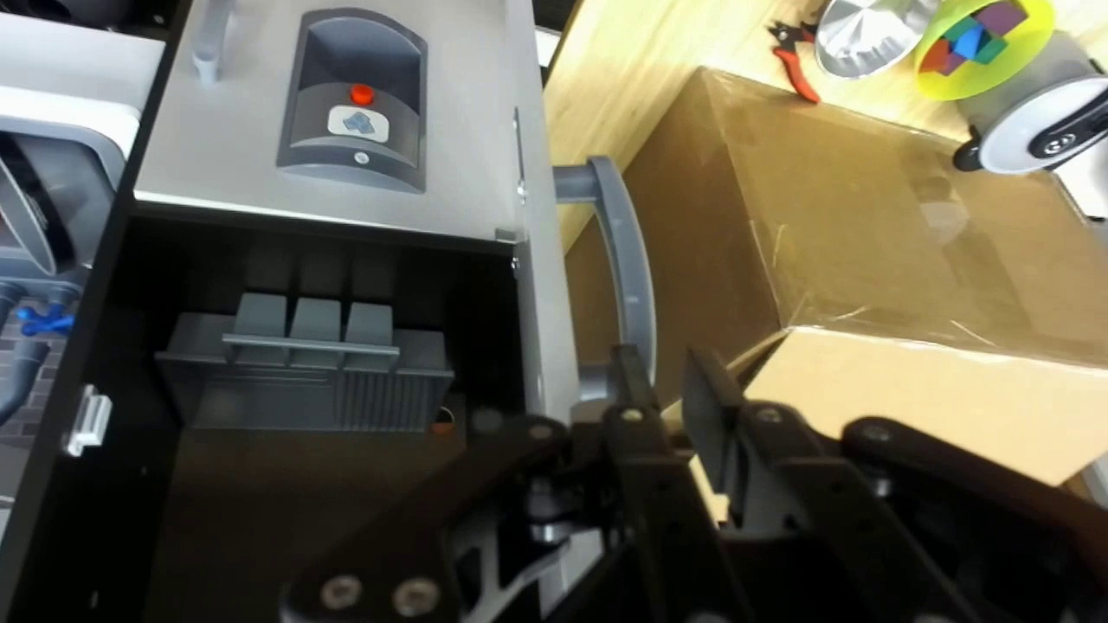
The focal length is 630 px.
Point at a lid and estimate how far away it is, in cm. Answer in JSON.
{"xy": [871, 28], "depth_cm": 61.6}
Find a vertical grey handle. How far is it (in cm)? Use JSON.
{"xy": [209, 72], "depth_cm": 47.5}
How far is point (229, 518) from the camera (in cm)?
59.8
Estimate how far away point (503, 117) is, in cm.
56.7
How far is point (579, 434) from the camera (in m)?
0.13
